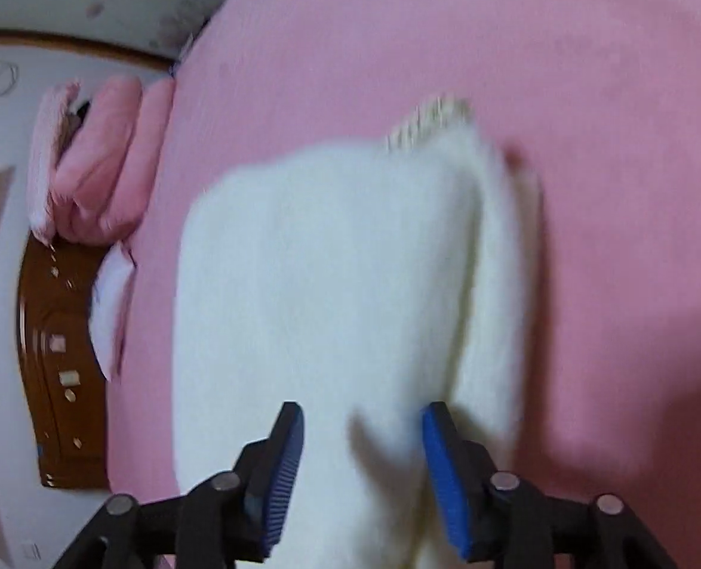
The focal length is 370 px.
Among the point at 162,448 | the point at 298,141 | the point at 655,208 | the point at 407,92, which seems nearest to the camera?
the point at 655,208

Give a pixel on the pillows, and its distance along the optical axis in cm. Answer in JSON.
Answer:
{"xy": [99, 163], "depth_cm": 100.9}

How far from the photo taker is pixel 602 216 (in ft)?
0.442

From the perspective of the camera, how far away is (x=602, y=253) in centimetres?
13.3

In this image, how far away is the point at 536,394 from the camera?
148mm

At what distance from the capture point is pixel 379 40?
10.77 inches

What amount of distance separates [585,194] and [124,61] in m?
2.550

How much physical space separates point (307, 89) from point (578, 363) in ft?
1.171

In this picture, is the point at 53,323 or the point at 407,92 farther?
the point at 53,323

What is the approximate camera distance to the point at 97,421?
1175mm

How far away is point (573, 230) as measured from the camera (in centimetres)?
14.5

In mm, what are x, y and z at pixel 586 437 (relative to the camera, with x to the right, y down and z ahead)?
(103, 65, 125)

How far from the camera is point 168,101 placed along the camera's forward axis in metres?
1.165

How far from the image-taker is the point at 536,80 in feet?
0.538

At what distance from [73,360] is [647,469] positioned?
166.8cm

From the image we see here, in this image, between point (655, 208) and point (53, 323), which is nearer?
point (655, 208)

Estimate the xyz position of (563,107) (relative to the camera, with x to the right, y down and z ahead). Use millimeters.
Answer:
(108, -95, 152)

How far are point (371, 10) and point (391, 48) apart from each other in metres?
0.087
